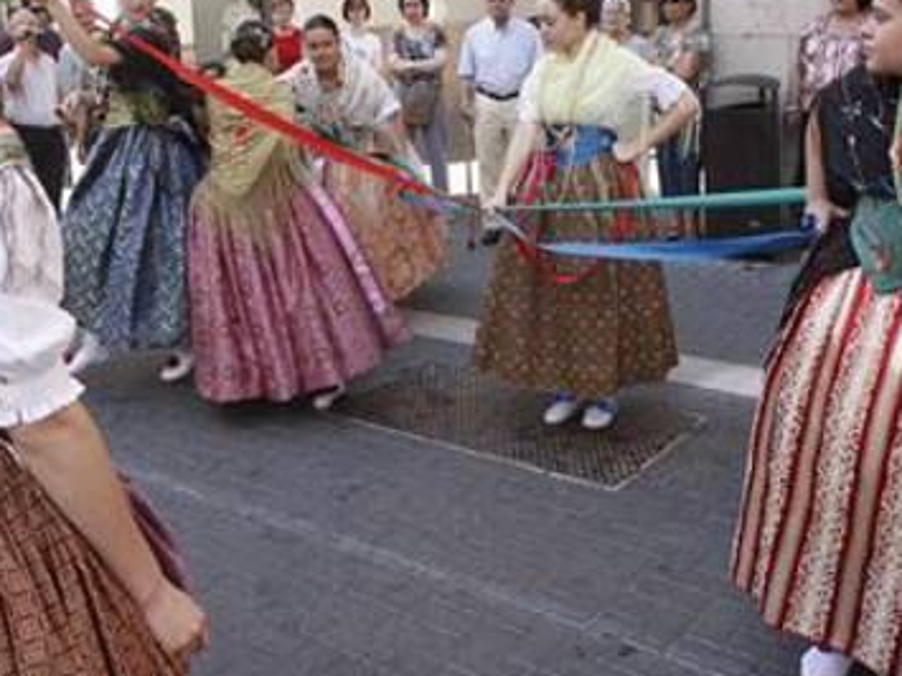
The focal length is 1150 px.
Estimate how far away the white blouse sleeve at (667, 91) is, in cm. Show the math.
Edge pixels: (647, 71), (677, 103)
Physical size ≈ 15.3 cm
Apparent size = √((677 − 647)² + (103 − 71)²) = 44 px
Distance from the camera = focal length × physical size ÷ apparent size = 1150 × 15.3 ÷ 44 = 399.9 cm
